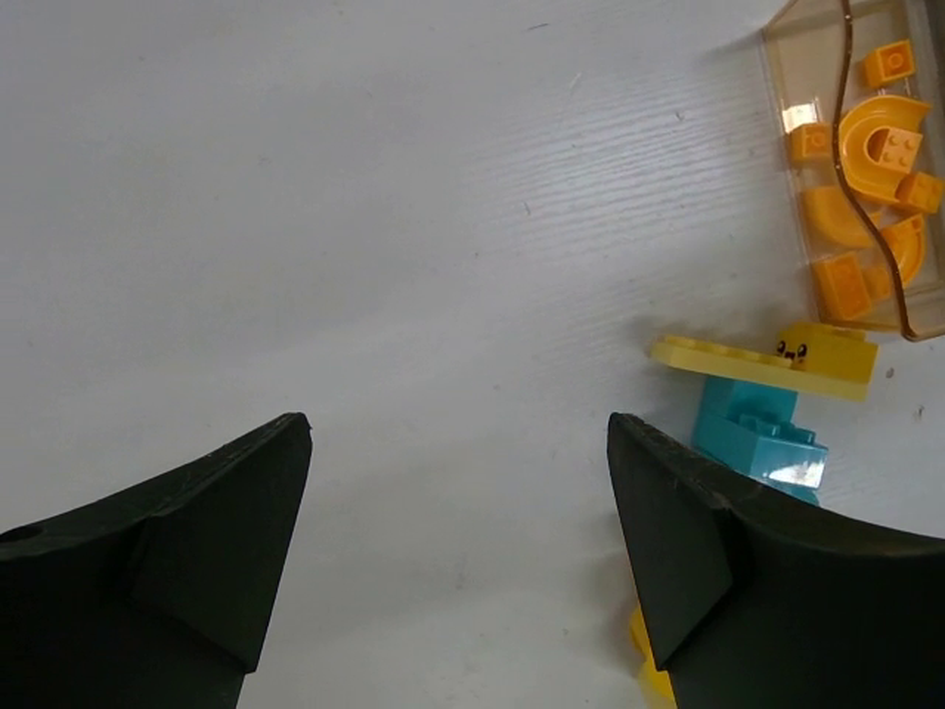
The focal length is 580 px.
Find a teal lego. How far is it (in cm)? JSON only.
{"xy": [746, 432], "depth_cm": 25.0}
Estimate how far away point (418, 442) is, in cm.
30.1
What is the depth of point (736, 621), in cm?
7.5
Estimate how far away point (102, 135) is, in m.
0.285
